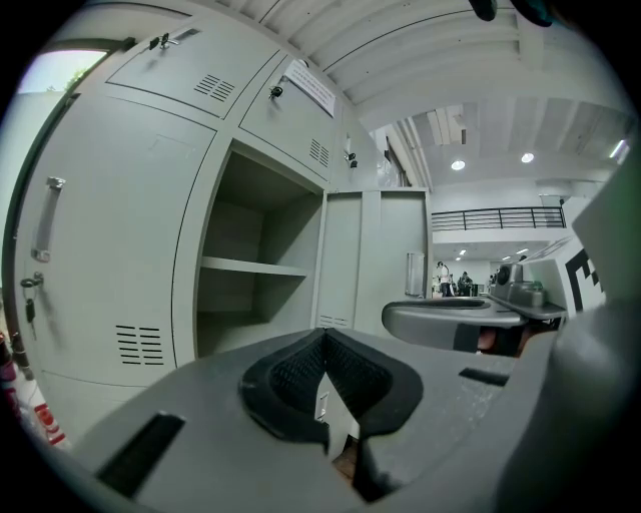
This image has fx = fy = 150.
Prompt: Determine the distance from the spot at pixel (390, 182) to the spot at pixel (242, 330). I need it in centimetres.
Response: Looks like 110.5 cm.

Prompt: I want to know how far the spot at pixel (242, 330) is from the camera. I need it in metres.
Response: The spot at pixel (242, 330) sits about 0.429 m away.

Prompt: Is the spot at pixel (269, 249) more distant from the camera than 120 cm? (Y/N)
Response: N.

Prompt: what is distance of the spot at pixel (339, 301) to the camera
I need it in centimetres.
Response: 34.6 cm, roughly.

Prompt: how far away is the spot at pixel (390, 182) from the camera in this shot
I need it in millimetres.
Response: Its depth is about 887 mm.

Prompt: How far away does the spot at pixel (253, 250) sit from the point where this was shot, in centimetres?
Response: Depth: 63.2 cm.

